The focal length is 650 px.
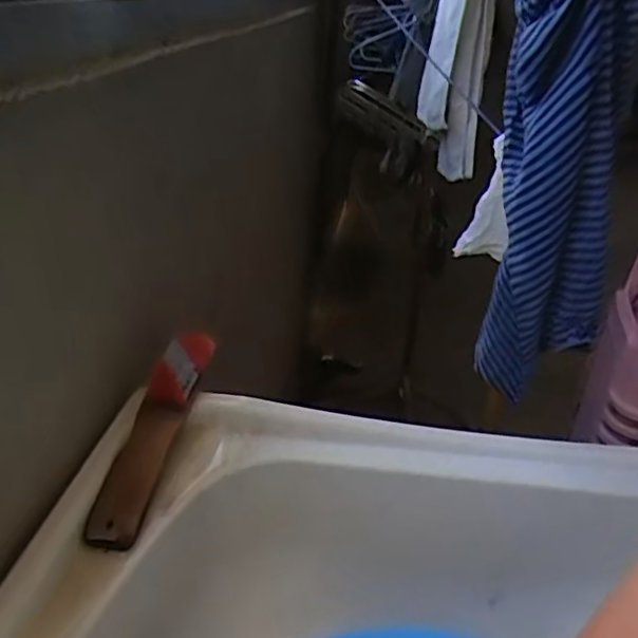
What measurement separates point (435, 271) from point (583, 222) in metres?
1.24

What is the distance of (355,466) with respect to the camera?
558mm

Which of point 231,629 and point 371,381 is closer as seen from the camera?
point 231,629

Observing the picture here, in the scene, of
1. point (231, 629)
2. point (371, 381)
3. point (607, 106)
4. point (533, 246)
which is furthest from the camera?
point (371, 381)

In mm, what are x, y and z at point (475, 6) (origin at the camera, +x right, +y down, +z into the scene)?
(245, -487, 1021)

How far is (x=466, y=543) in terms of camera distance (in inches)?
22.84

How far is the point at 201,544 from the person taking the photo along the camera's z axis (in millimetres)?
558

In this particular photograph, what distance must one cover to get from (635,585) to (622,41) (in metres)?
0.36

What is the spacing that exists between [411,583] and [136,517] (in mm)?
267

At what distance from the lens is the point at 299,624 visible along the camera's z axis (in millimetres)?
598

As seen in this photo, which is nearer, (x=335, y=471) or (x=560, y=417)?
(x=335, y=471)

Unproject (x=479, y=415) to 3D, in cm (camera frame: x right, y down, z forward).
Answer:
(47.7, 28.8, 194.9)

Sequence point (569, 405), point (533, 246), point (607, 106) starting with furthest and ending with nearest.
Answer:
point (569, 405), point (533, 246), point (607, 106)

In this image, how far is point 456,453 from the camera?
56.9 cm

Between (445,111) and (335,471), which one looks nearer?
(335,471)

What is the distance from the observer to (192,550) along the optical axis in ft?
1.83

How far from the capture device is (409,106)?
1.23 metres

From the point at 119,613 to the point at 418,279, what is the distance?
133.7 cm

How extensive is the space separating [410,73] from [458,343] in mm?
867

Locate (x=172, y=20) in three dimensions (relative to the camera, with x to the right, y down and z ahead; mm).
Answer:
(-149, -303, 666)

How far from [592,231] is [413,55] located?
81.0 centimetres

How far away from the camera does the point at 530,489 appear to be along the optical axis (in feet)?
1.80

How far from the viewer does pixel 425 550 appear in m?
0.59
